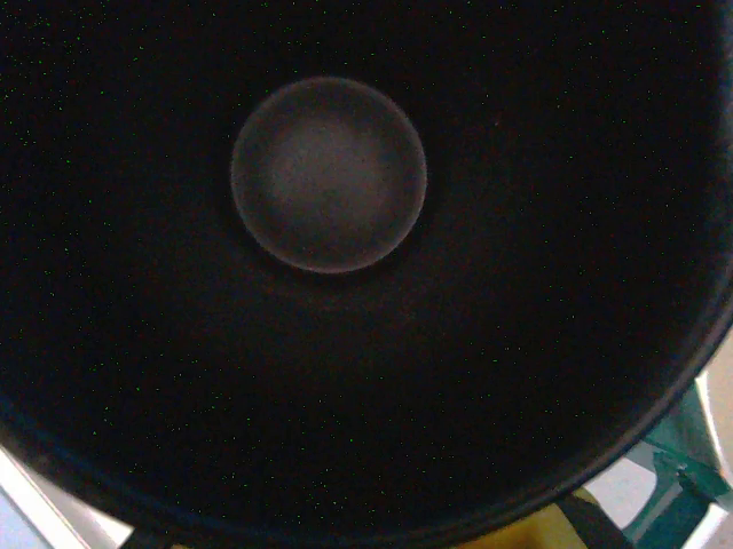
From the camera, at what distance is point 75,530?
191mm

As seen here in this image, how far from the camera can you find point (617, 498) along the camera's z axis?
0.219 metres

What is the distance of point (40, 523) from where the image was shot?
0.190 m

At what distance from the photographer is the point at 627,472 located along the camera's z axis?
0.221 m
